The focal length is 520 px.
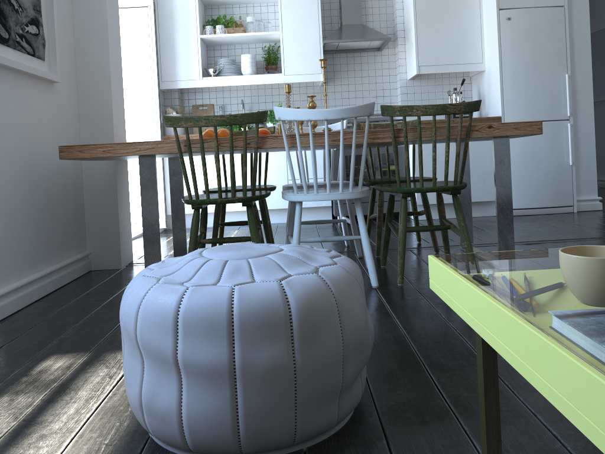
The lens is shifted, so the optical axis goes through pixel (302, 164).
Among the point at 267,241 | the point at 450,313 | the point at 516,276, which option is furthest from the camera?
the point at 516,276

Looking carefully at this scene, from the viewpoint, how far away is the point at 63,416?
1277 millimetres

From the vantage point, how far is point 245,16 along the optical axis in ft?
17.5

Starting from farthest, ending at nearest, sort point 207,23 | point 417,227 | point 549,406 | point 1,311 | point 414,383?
point 207,23 > point 417,227 > point 1,311 > point 414,383 > point 549,406

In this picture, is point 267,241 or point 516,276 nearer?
point 267,241

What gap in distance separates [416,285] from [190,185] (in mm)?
2956

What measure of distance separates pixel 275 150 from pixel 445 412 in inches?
64.7

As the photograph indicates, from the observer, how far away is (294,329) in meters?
1.03

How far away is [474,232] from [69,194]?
2.71m

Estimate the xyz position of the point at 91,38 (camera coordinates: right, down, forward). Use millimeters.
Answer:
(-1254, -749, 3090)

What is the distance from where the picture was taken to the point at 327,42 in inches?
190

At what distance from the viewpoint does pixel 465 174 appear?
3.15 m

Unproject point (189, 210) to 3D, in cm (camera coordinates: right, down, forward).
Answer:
(-105, 43, 485)

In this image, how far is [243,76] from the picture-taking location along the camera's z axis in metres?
4.98

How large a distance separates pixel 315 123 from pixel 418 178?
755mm

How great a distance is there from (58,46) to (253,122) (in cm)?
134

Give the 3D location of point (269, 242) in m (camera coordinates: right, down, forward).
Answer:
(-0.19, 0.45, 3.04)

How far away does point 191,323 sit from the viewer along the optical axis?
40.1 inches

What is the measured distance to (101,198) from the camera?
3.10 m

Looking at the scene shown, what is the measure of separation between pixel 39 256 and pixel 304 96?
332cm

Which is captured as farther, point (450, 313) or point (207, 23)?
point (207, 23)

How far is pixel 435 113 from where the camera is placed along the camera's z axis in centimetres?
231

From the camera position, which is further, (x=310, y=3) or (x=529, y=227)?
(x=310, y=3)
